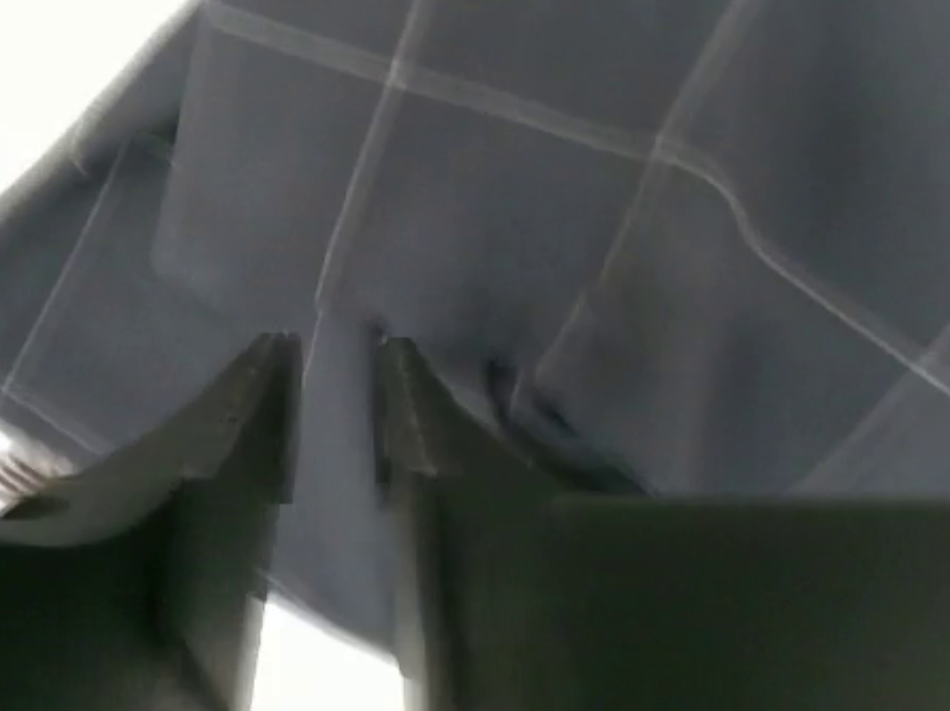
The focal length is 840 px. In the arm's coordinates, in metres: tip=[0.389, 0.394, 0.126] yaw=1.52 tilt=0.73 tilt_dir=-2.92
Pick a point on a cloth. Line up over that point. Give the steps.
Cloth: at (626, 60)
Where the gripper would land: (424, 260)
Gap right in the picture ≈ 0.052 m
Gap up in the picture ≈ 0.054 m
Picture right, in the arm's axes = (cos(yaw), sin(yaw)) = (cos(1.52), sin(1.52)) = (0.051, 0.999)
Picture up, in the arm's axes = (-sin(yaw), cos(yaw)) = (-0.999, 0.051)
Move = gap right × picture right + gap up × picture up = 0.052 × (0.051, 0.999) + 0.054 × (-0.999, 0.051) = (-0.051, 0.055) m
New position = tip + move = (0.389, 0.394) + (-0.051, 0.055) = (0.338, 0.449) m
Length of the move = √((-0.051)² + 0.055²) = 0.075 m
Lined up to begin with (within 0.02 m)? 0.075 ≥ 0.02, so no
